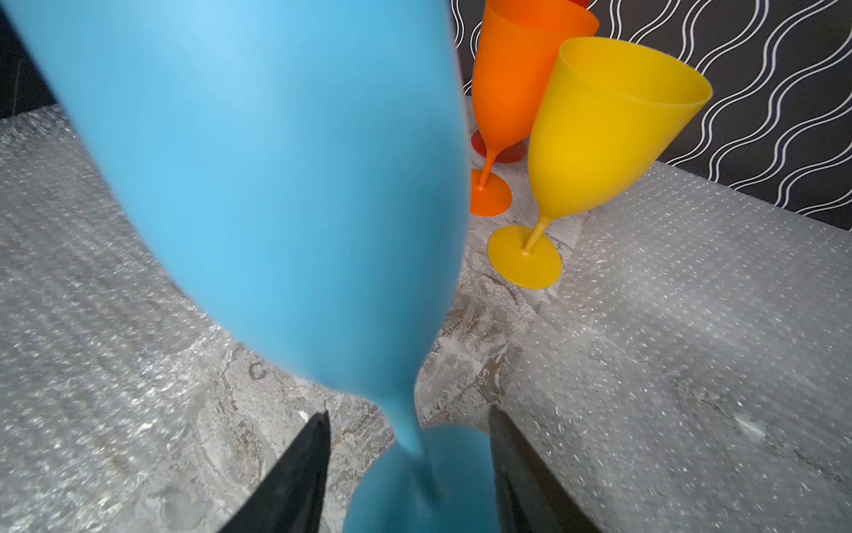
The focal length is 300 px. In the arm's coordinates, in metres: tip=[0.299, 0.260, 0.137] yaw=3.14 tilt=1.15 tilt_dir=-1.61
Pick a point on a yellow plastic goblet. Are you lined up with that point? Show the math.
Yellow plastic goblet: at (622, 98)
Spot straight below the gripper: (418, 433)
Gap right in the image ≈ 0.102 m
Gap up in the image ≈ 0.137 m
Image right, in the arm's axes = (cos(yaw), sin(yaw)) = (cos(3.14), sin(3.14)) = (-1.000, 0.002)
Image up, in the arm's axes = (-sin(yaw), cos(yaw)) = (-0.002, -1.000)
Move = gap right * image right + gap up * image up = 0.102 * (-1.000, 0.002) + 0.137 * (-0.002, -1.000) = (-0.102, -0.137) m
New position = tip + move = (0.299, 0.260) + (-0.102, -0.137) = (0.197, 0.123) m
Distance to move = sqrt((-0.102)^2 + (-0.137)^2) = 0.171 m
Lined up (within 0.02 m)? 0.171 >= 0.02, so no
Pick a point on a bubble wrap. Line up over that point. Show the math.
Bubble wrap: at (667, 371)
Spot straight below the gripper: (418, 433)
Gap right in the image ≈ 0.224 m
Gap up in the image ≈ 0.074 m
Image right, in the arm's axes = (cos(yaw), sin(yaw)) = (cos(3.14), sin(3.14)) = (-1.000, 0.002)
Image up, in the arm's axes = (-sin(yaw), cos(yaw)) = (-0.002, -1.000)
Move = gap right * image right + gap up * image up = 0.224 * (-1.000, 0.002) + 0.074 * (-0.002, -1.000) = (-0.224, -0.074) m
New position = tip + move = (0.299, 0.260) + (-0.224, -0.074) = (0.075, 0.186) m
Distance to move = sqrt((-0.224)^2 + (-0.074)^2) = 0.236 m
Already lined up (within 0.02 m)? 0.236 >= 0.02, so no
